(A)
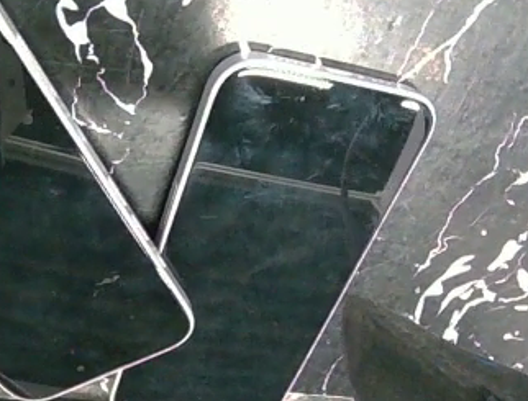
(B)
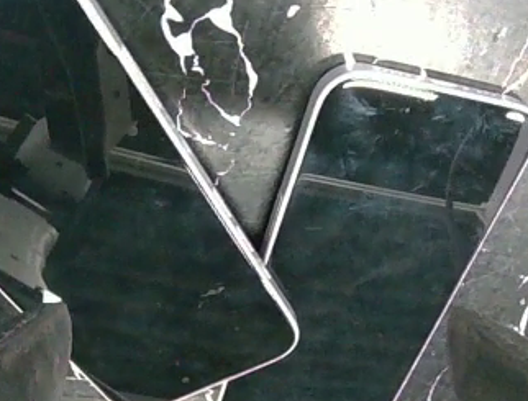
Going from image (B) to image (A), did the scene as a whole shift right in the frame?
no

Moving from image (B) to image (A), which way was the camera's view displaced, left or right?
right

